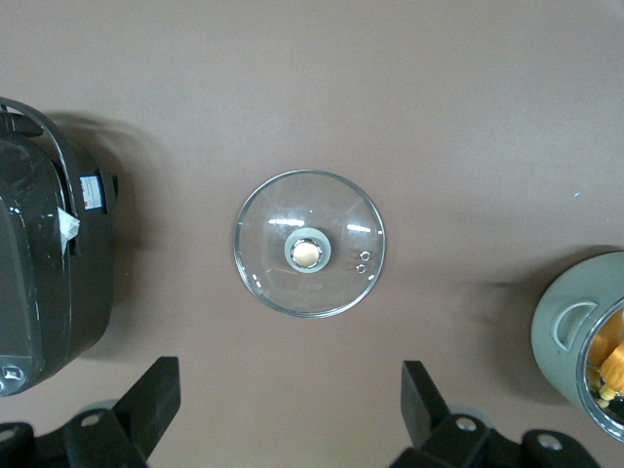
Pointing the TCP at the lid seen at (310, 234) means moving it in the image up.
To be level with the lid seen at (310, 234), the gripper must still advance sixteen inches.
